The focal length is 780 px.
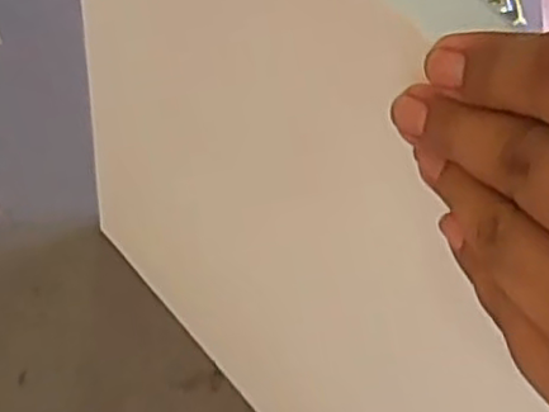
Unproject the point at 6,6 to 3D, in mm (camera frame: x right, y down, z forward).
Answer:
(-245, -182, 699)

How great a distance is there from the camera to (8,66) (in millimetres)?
682

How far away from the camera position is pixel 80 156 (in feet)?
2.135

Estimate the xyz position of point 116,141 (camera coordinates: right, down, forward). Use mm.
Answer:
(-95, -39, 462)

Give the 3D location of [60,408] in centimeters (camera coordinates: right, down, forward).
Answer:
(-15.9, 15.0, 57.1)

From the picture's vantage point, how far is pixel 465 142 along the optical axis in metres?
0.195

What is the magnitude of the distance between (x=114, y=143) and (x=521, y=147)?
0.328m

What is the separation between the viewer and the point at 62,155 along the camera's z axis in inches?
25.66

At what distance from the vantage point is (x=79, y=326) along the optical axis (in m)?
0.596

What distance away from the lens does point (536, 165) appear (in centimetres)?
17.0

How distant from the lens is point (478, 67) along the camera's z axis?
0.623 ft

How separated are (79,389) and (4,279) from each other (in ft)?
0.342

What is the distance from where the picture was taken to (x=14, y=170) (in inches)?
25.41

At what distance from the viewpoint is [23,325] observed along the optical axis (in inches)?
23.14
